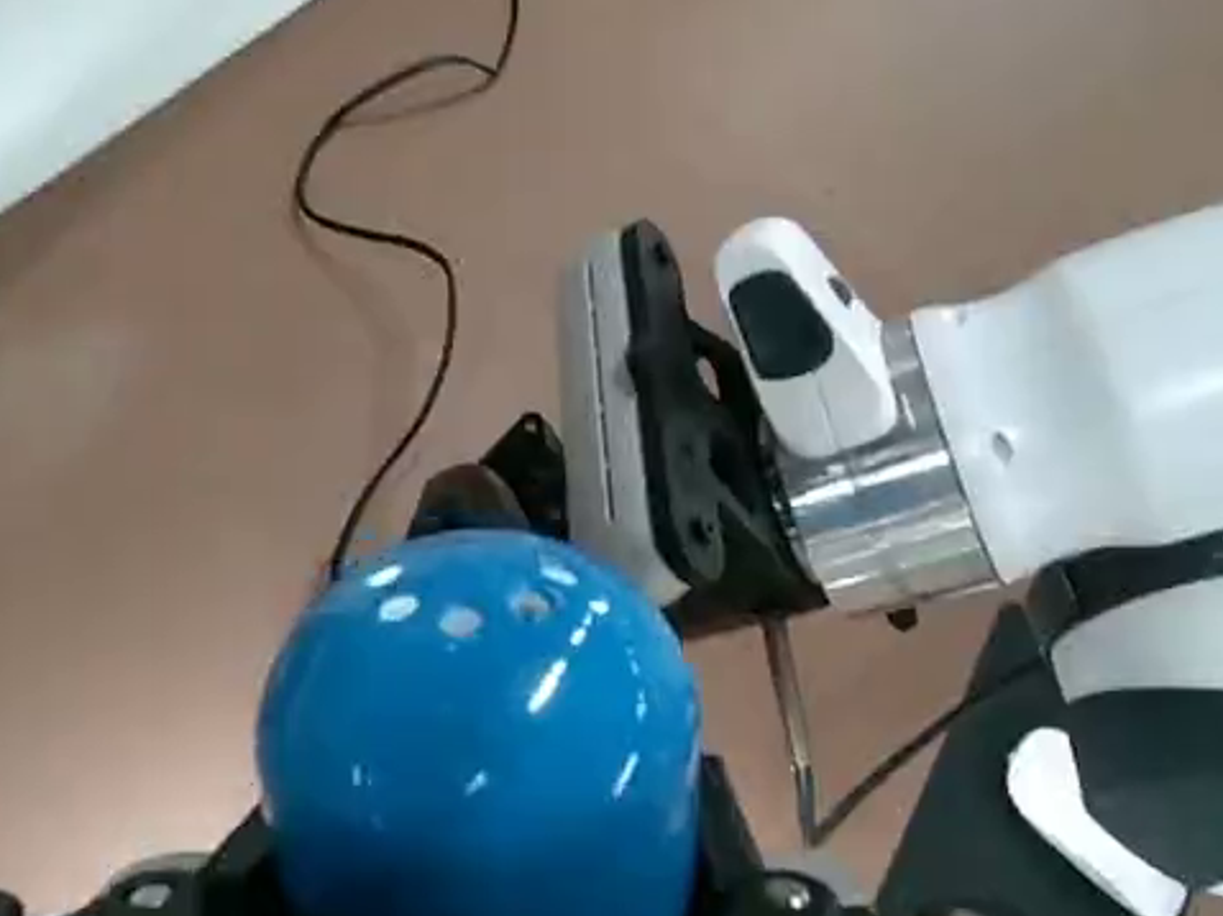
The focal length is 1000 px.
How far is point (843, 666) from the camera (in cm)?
51.0
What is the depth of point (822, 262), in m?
0.29
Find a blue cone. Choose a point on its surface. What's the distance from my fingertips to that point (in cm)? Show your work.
Where the fingertips would meet: pixel (512, 794), depth ≈ 15.6 cm
Blue cone: pixel (482, 745), depth ≈ 10.6 cm
Ahead = object depth - fingertip depth = 10.6 - 15.6 = -5.0 cm
Right of the fingertips ≈ -0.1 cm
Down from the fingertips ≈ -2.1 cm
Distance = √(ahead² + right² + down²) = √((-5.0)² + (-0.1)² + (-2.1)²) = 5.4 cm
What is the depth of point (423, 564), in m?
0.12
